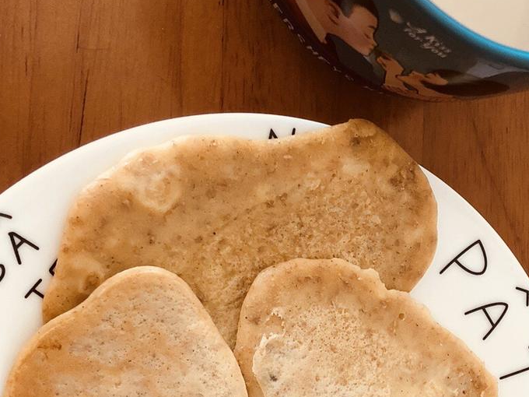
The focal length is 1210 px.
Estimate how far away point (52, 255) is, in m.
0.355
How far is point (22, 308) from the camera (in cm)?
35.2
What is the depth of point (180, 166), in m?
0.358
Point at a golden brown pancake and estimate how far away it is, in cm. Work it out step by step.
Pixel: (248, 215)
Opposite edges: (63, 238), (429, 191)
Size in pixels = sqrt((429 - 63)**2 + (238 - 191)**2) = 369 px
Actual size ~ 11.3 cm
Depth = focal length * actual size / size in pixels = 1210 * 11.3 / 369 = 37.1 cm
